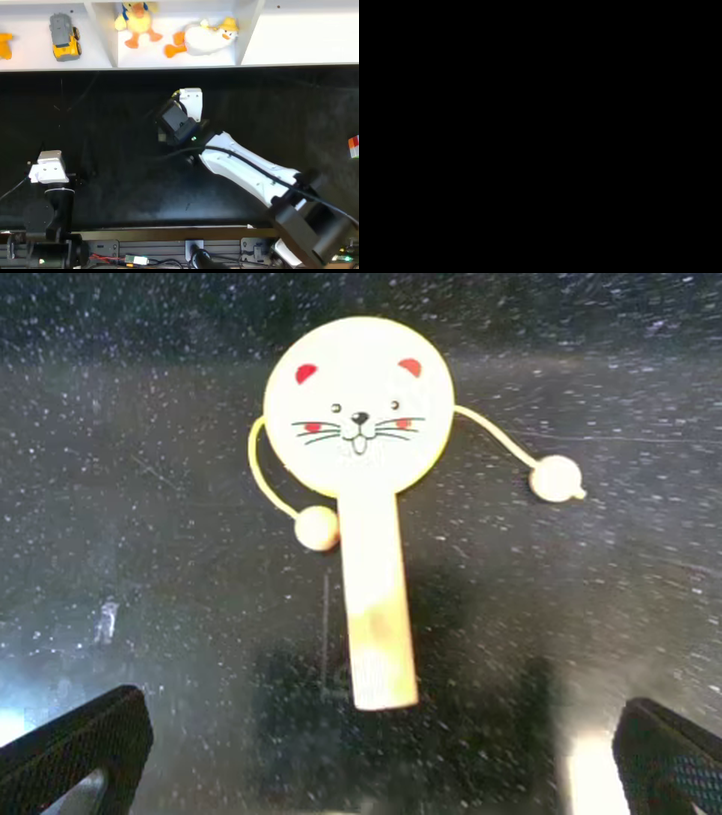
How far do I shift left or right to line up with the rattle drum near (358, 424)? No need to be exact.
Left: 8 mm.
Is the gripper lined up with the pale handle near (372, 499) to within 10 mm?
Nope.
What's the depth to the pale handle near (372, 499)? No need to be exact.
123 mm.
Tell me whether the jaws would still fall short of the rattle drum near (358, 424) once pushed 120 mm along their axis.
Nope.
